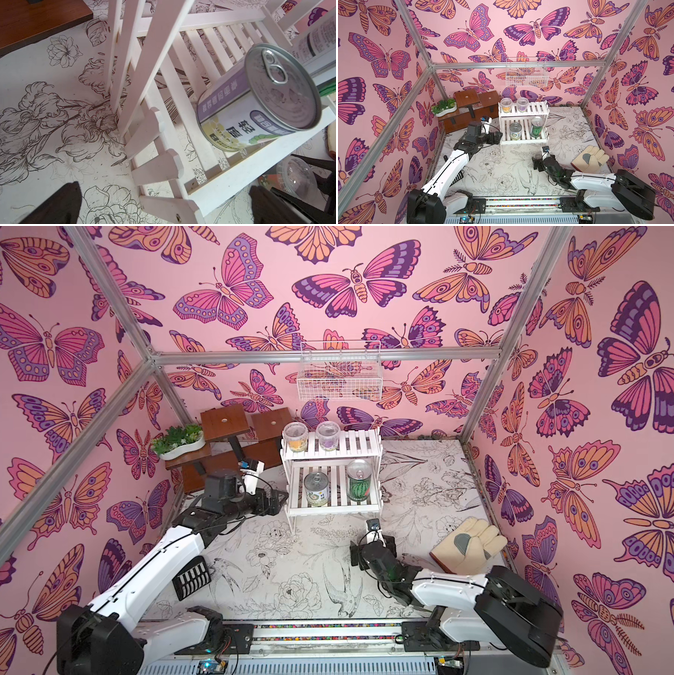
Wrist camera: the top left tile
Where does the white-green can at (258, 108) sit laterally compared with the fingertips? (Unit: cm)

6.8cm to the right

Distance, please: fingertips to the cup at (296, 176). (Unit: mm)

approx. 312mm

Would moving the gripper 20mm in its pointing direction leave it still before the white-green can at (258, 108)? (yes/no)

yes

